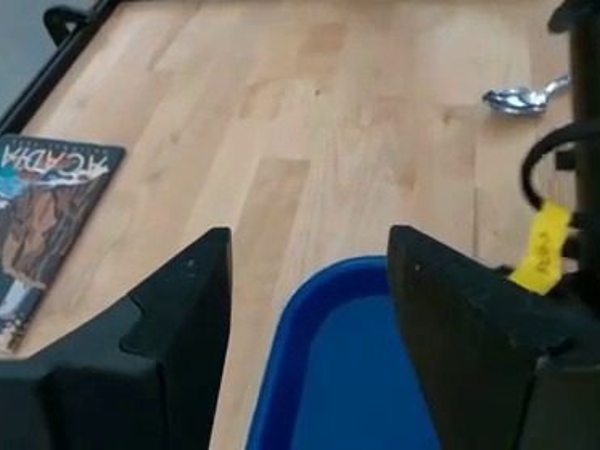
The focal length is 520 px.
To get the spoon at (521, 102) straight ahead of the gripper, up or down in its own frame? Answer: down
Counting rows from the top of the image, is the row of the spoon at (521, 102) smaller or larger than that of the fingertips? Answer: smaller
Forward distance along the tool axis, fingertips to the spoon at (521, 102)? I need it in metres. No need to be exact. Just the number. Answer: 0.35
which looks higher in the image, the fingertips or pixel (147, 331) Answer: the fingertips
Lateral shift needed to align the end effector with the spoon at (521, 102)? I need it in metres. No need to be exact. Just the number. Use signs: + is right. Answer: 0.22
